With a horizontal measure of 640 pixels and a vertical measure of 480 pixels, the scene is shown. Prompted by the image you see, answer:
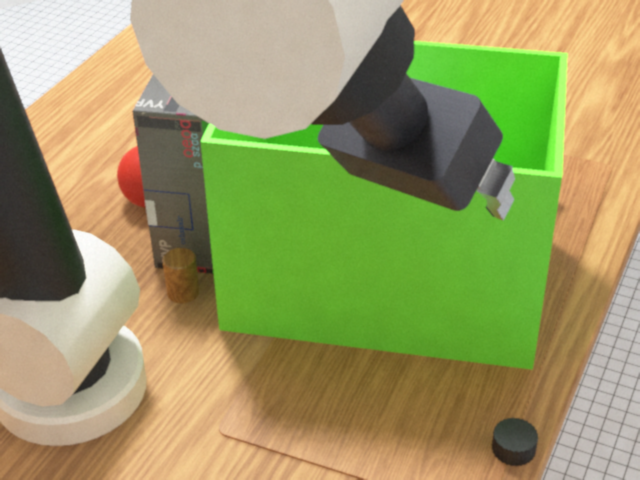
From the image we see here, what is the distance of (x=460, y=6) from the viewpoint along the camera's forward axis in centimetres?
158.8

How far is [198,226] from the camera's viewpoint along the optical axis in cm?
110.6

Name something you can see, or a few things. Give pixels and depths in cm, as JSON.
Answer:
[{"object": "cylinder", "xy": [181, 275], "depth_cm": 108.6}]

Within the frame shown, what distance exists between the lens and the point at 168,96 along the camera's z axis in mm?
1049

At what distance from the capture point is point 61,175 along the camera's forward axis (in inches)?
50.51

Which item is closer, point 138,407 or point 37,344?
point 37,344

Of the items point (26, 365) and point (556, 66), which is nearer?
point (26, 365)

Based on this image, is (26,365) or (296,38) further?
(26,365)

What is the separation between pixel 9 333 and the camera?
2.964ft

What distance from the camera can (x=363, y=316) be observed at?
1.029 m

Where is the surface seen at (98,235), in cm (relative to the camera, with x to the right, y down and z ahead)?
(-23.8, -0.5, 119.7)

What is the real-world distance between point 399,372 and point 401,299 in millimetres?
73

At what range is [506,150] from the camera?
43.91 inches

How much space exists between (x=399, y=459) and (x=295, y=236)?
21.3 centimetres

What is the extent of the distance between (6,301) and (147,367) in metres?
0.182

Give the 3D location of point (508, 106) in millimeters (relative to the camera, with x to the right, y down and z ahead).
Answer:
(184, -130, 1083)

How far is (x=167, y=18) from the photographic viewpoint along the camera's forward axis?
0.504m

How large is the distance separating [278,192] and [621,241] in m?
0.419
